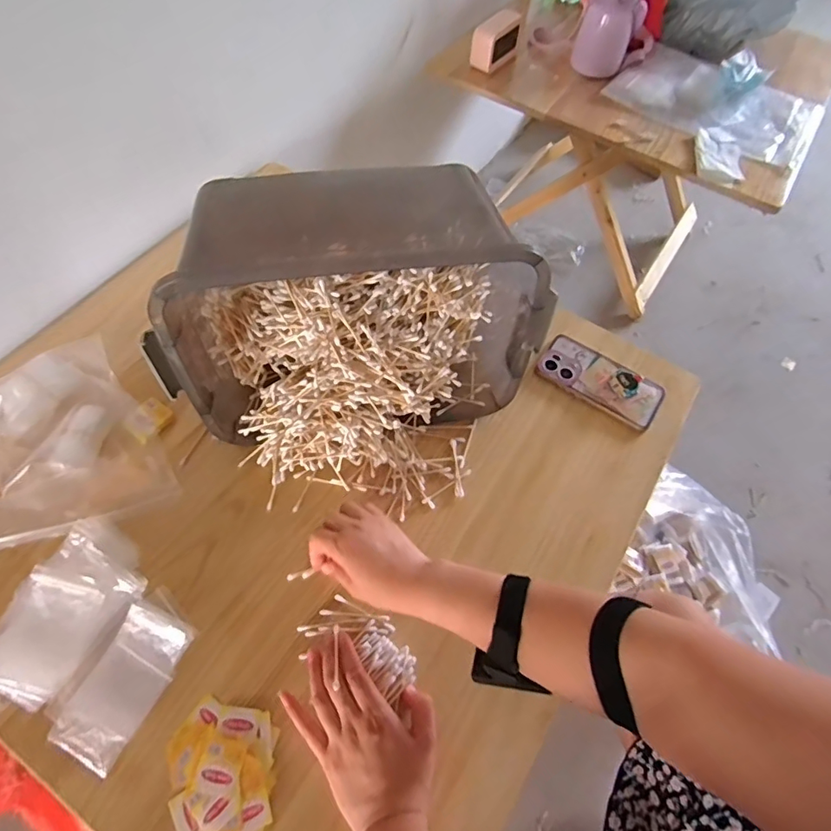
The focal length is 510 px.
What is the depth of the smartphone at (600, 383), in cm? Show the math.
Edge pixels: (543, 351), (656, 414)
Actual size across the line of sight ≈ 17.3 cm
Size in pixels = √((656 − 543)² + (414 − 351)²) = 129 px
Depth = focal length × actual size ÷ size in pixels = 510 × 17.3 ÷ 129 = 68.4 cm
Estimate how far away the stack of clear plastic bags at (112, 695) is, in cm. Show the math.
Edge pixels: (172, 605), (71, 756)
Actual size across the line of sight ≈ 17.4 cm
Size in pixels = √((172 − 71)² + (756 − 605)²) = 182 px
Depth = focal length × actual size ÷ size in pixels = 510 × 17.4 ÷ 182 = 48.8 cm
